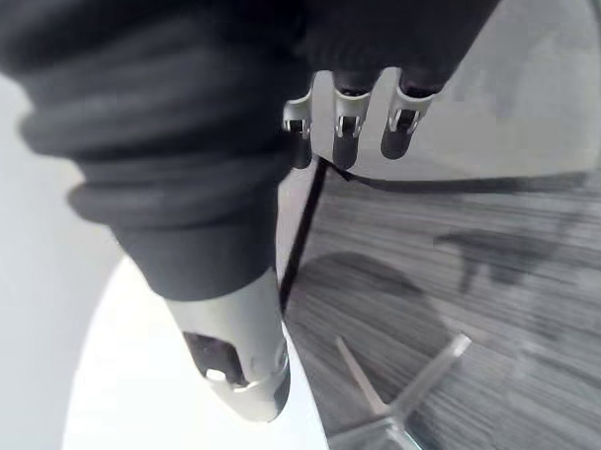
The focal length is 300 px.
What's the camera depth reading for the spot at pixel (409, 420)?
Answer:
59.3 centimeters, roughly.
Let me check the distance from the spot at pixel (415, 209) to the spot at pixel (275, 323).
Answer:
Approximately 70.6 centimeters.
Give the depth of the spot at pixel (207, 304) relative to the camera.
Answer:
Its depth is about 6.2 centimeters.
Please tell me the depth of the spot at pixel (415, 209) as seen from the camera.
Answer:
Close to 72.1 centimeters.
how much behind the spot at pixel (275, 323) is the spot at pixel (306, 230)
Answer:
by 87.3 centimeters
